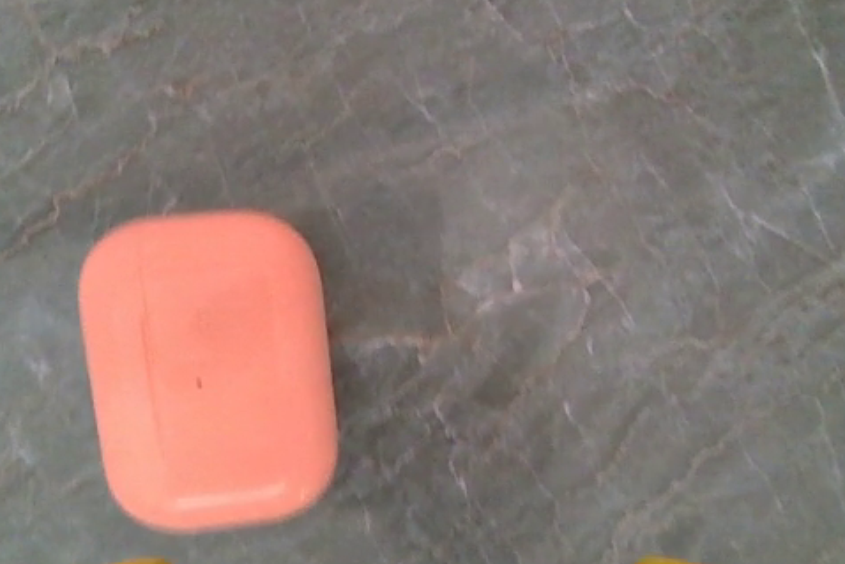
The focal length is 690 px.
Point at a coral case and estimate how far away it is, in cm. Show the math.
Location: (209, 372)
Edge pixels: (193, 215), (223, 526)
Apparent span = sqrt((223 - 193)^2 + (526 - 215)^2) = 312 px
Actual span ≈ 5.9 cm
Depth = focal length * actual span / apparent span = 690 * 5.9 / 312 = 13.0 cm
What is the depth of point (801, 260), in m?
0.145
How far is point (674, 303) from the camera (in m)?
0.146
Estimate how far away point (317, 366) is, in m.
0.129
